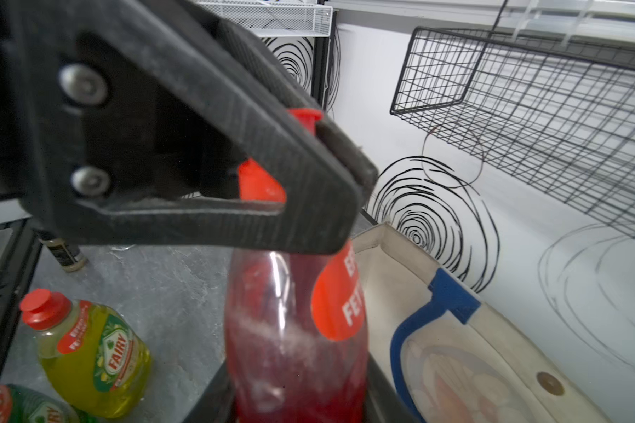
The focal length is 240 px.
The along-axis distance from the fingertips to the yellow bottle at x=93, y=355 works out to ten centimetres.
The yellow bottle at x=93, y=355 is positioned to the gripper's left.
In its own frame, the gripper should go toward the green bottle at x=22, y=407 by twenty-five centimetres to the left and sixteen centimetres down.
From the current fingertip position, the red dish soap bottle at x=296, y=330 is reached by moving zero centimetres to the left, four centimetres up and two centimetres back.
To point right at the yellow bottle at x=93, y=355, the image-frame shift for the gripper is down.
